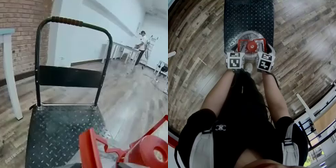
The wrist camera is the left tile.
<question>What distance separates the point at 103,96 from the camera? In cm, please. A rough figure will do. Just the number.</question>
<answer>143</answer>
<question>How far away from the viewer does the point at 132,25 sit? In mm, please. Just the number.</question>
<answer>4052</answer>
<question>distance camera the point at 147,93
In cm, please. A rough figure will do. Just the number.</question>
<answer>195</answer>
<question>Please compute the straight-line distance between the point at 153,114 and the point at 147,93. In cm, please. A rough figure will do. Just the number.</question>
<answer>78</answer>
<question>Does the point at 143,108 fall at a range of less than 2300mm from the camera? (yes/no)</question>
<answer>Yes</answer>
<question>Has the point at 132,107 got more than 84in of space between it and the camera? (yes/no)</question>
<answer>No</answer>
